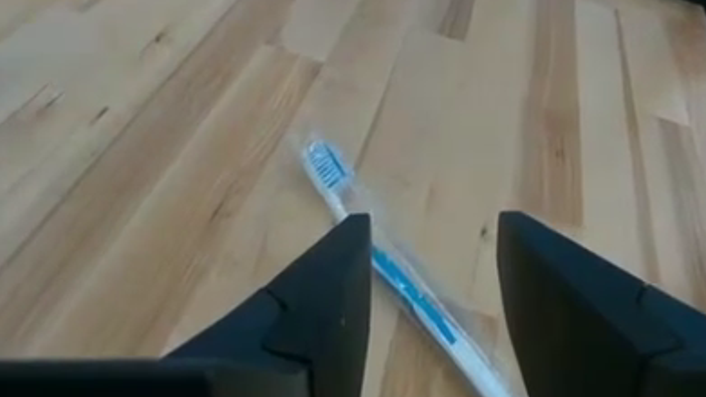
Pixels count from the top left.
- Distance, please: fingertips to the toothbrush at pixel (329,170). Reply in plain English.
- The gap between the jaw tips and the toothbrush at pixel (329,170) is about 205 millimetres.
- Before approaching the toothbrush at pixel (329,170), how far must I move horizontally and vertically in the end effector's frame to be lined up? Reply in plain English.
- Aligning the claw with the toothbrush at pixel (329,170) in the end effector's frame takes 41 millimetres to the left and 74 millimetres down.
